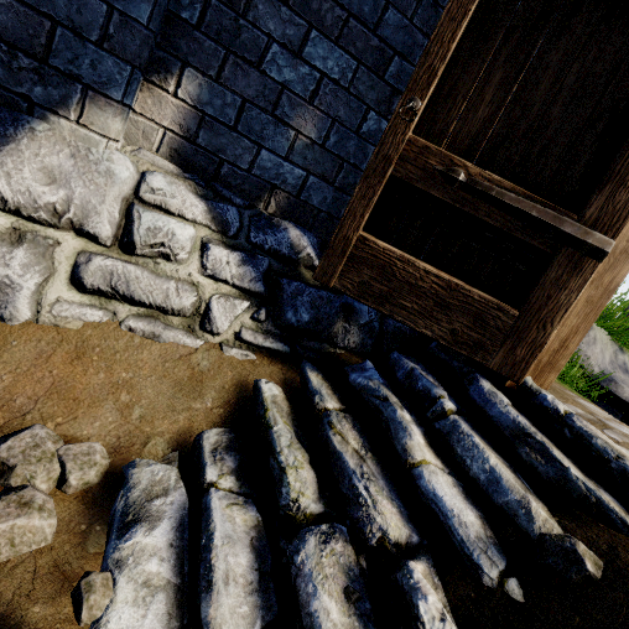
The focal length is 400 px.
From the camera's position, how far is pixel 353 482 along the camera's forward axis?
1.75 m

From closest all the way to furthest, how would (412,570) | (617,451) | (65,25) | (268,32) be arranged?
(412,570) < (65,25) < (617,451) < (268,32)

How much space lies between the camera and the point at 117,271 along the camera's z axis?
6.59ft

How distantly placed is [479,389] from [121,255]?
220 cm

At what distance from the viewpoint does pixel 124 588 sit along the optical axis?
4.20ft

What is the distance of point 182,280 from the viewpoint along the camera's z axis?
7.23ft

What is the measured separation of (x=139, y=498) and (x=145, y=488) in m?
0.05

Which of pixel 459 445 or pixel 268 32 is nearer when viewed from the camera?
pixel 459 445

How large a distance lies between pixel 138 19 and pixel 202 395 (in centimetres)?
189

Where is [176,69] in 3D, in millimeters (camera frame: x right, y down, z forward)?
(-787, -1396, 2264)

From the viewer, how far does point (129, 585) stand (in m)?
1.29

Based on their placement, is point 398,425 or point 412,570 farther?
point 398,425

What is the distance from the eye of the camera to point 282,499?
1.65 meters

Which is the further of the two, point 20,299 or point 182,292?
point 182,292

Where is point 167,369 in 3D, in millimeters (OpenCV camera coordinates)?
(-796, 299, 2147)

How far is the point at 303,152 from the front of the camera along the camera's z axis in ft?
8.75

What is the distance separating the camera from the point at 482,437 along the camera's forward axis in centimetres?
220

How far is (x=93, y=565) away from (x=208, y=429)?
79 centimetres

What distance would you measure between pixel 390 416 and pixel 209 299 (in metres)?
1.21

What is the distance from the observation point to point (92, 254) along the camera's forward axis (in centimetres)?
195

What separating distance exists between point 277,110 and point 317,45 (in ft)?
1.48

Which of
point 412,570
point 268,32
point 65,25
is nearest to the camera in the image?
point 412,570

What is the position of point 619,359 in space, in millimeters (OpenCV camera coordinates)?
(4470, 662, 5811)
